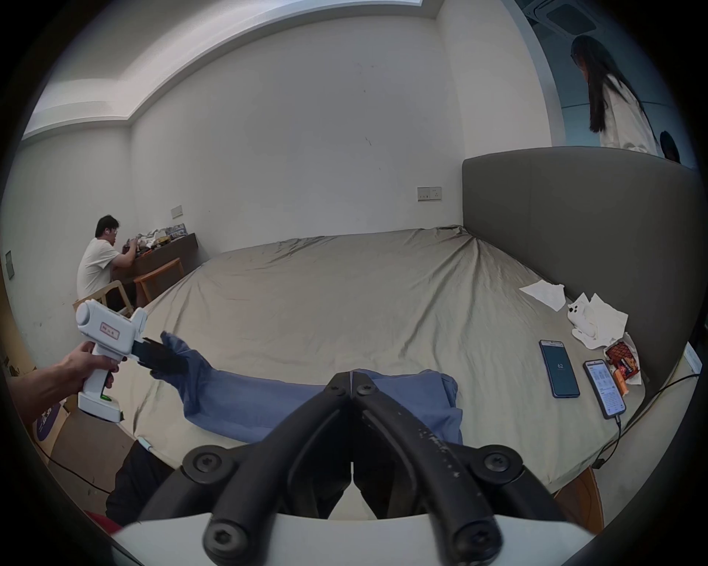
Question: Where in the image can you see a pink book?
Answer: No pink book in view.

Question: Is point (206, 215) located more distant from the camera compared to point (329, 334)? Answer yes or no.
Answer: Yes.

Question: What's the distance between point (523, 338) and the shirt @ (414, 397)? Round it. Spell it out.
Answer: Thirty-three centimetres.

